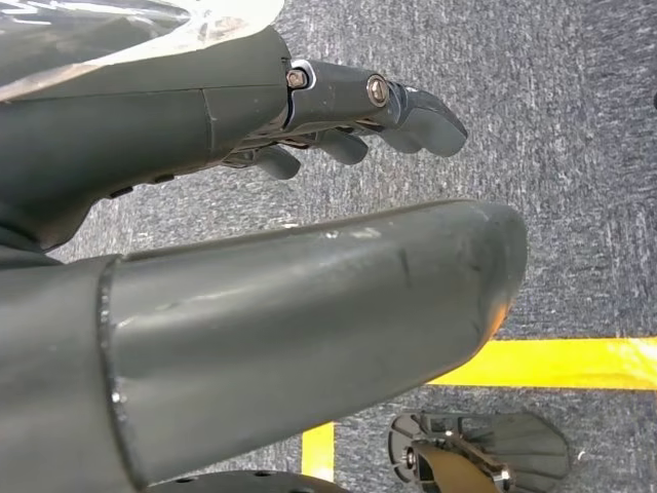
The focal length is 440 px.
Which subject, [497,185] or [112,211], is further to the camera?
[112,211]

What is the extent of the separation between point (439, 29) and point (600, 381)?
545 millimetres

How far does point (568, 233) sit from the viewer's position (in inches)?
21.27

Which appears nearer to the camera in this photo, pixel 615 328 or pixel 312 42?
pixel 615 328

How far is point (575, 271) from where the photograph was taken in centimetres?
53.0

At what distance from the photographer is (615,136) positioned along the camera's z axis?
1.759ft

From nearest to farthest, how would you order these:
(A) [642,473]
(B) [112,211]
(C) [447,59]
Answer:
(A) [642,473] < (C) [447,59] < (B) [112,211]

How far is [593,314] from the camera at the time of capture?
1.681ft

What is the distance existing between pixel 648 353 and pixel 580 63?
377 millimetres

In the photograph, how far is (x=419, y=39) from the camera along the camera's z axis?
692 mm

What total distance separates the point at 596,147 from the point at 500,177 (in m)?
0.121

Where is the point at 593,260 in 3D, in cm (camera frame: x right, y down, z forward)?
(32.2, 1.7, 52.2)

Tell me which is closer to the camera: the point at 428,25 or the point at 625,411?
the point at 625,411

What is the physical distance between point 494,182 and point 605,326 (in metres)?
0.225

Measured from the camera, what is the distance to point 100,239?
3.185ft

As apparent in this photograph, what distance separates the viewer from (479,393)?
555mm

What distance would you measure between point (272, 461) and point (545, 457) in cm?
39.6

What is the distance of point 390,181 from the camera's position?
2.202 ft

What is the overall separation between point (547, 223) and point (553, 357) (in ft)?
0.549

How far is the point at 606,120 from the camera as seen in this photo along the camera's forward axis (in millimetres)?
545

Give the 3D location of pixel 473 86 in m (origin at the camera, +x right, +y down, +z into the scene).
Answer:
(0.212, -0.233, 0.635)

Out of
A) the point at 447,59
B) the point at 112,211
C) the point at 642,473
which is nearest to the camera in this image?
the point at 642,473

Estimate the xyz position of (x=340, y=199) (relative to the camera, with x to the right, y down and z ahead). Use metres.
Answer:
(0.020, -0.075, 0.709)
